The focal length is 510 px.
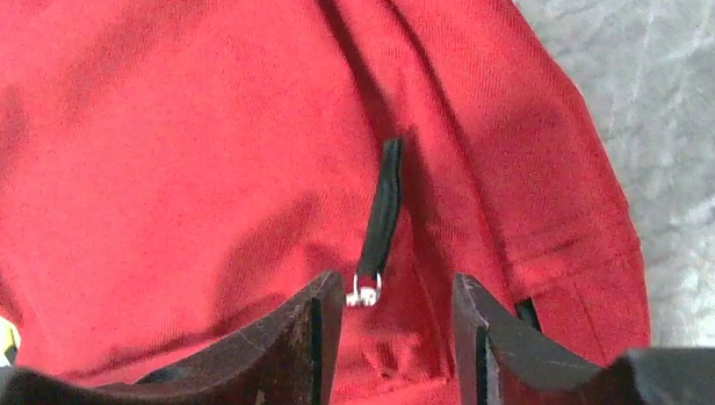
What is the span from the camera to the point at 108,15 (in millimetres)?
191

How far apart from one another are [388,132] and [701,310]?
0.130 meters

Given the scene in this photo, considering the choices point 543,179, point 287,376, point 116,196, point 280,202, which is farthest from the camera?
point 116,196

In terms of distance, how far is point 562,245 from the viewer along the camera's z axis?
15.1 centimetres

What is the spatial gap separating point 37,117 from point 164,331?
0.327ft

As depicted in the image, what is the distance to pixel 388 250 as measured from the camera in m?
0.164

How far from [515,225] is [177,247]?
128 millimetres

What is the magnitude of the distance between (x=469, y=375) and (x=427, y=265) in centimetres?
7.5

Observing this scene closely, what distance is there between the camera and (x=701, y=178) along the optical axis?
16.4 centimetres

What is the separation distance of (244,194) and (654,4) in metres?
0.159

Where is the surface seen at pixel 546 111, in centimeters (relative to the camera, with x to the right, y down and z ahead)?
(5.8, -2.8, 14.9)

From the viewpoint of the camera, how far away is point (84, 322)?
0.230 m

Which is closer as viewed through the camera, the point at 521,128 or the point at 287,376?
the point at 287,376

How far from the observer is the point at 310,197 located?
0.176 metres

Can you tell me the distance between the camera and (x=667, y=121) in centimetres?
16.7

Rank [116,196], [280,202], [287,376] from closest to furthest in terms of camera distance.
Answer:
[287,376]
[280,202]
[116,196]

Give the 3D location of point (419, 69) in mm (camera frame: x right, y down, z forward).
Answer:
(20, -42, 161)

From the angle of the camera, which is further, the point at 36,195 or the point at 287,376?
the point at 36,195

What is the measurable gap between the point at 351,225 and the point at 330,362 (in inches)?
2.26

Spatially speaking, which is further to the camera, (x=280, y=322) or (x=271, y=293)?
(x=271, y=293)

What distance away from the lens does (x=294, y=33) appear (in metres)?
0.172

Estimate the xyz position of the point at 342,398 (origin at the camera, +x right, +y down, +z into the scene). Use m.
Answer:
(-0.005, 0.072, 0.184)

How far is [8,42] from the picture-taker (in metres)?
0.221
